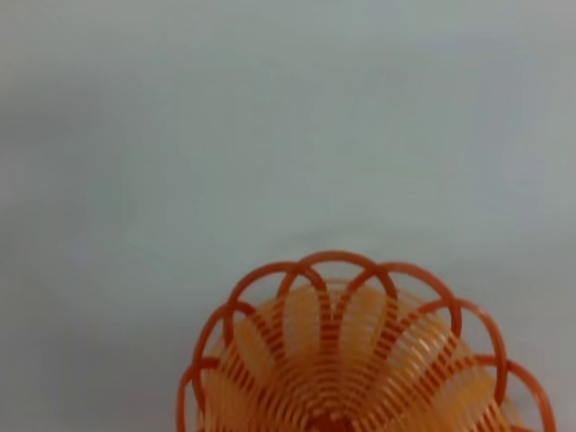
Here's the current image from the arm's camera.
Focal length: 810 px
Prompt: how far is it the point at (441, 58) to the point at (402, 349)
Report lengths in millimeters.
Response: 184 mm

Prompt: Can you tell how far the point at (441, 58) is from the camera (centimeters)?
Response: 42.6 cm

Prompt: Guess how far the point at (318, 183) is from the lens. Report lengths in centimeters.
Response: 37.5 cm

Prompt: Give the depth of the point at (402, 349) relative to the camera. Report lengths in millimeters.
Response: 303 mm

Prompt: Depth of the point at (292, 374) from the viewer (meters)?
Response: 0.303 m

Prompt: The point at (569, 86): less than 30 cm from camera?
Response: No

